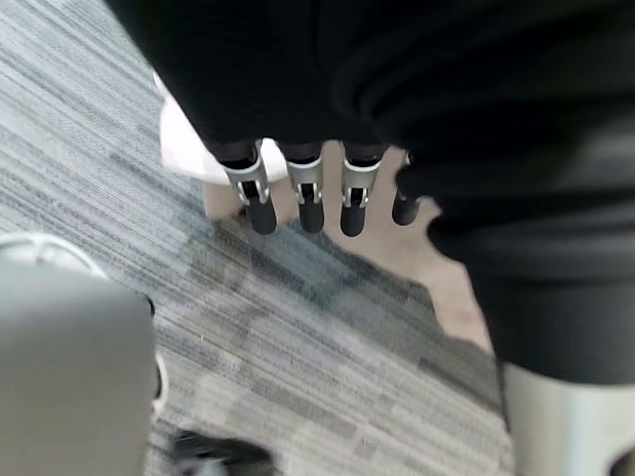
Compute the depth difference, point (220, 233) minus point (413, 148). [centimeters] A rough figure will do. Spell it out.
forty-eight centimetres
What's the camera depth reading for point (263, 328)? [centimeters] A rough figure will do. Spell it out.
fifty-five centimetres
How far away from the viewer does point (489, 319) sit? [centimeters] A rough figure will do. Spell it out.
seven centimetres
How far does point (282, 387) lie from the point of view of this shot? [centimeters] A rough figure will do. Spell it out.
fifty-five centimetres
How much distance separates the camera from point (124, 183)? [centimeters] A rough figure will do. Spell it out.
fifty-one centimetres
